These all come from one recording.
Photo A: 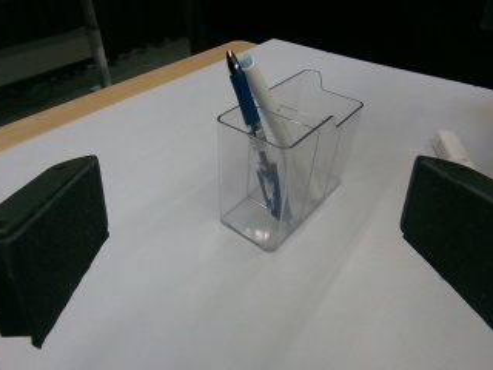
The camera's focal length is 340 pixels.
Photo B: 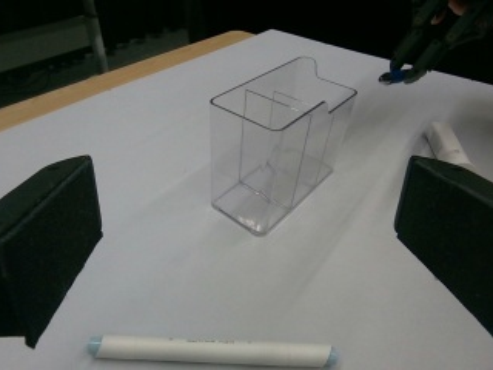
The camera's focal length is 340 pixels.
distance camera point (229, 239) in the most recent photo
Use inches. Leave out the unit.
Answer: 10.8
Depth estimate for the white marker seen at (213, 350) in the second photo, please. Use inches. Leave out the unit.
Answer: 7.7
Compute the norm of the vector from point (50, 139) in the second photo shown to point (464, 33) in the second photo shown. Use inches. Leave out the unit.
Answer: 16.7
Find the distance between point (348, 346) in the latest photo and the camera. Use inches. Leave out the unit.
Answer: 8.5
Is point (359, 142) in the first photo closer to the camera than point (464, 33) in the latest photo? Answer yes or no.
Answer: no
